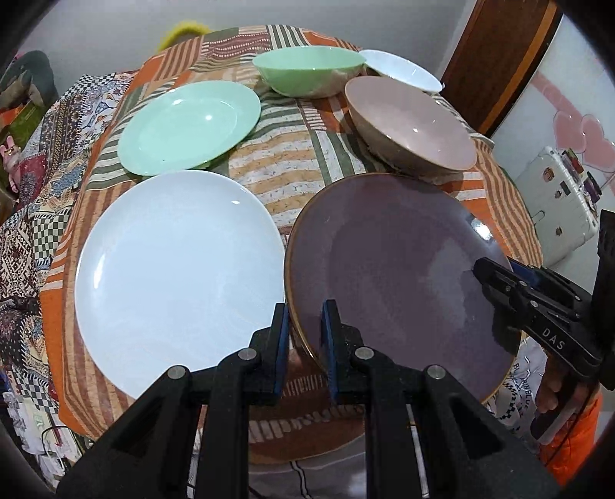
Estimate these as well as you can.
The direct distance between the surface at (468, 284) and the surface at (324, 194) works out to 0.14 meters.
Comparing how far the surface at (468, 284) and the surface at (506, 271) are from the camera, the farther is the surface at (468, 284).
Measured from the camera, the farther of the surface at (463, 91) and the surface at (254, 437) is the surface at (463, 91).
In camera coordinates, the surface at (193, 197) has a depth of 0.18 meters.
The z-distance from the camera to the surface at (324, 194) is 0.17 meters.
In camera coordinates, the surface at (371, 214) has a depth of 0.17 meters.
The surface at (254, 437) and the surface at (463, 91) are 2.38 meters apart.
